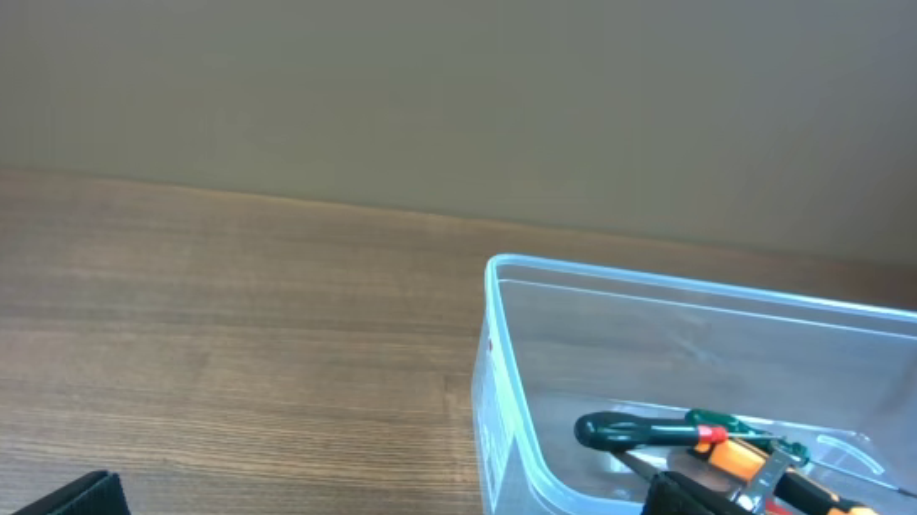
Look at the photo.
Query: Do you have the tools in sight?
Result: yes
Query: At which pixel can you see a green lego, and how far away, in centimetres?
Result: can't see any green lego
